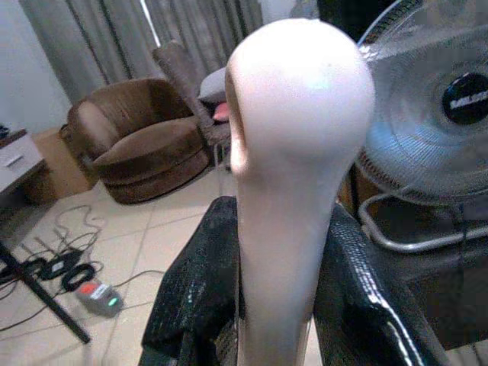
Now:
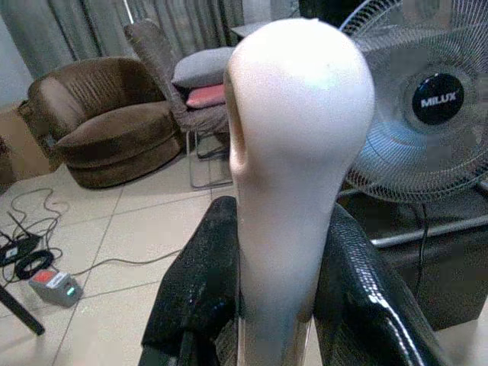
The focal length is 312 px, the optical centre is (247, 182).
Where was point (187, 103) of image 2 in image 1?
[214, 117]
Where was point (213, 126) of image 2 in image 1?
hidden
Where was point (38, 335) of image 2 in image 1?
[85, 343]
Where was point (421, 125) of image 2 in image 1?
[452, 126]
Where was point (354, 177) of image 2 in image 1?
[385, 181]
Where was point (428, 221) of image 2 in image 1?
[467, 224]
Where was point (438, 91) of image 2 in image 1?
[469, 92]
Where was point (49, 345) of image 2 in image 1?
[95, 353]
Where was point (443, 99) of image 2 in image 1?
[474, 99]
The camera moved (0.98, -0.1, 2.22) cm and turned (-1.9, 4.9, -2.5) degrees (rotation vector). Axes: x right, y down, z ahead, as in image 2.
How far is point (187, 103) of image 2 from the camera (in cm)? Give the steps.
Match in image 1: (214, 117)
Lens distortion: small
Without the rotation = (214, 117) rotated by (1.9, -4.9, 2.5) degrees = (190, 103)
Parallax in x = 190 − 187 = 3 px, too small to triangulate
Estimated depth ≈ 150.8 cm
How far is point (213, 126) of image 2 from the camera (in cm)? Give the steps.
Match in image 1: hidden, so can't triangulate
Estimated depth ≈ 149.8 cm
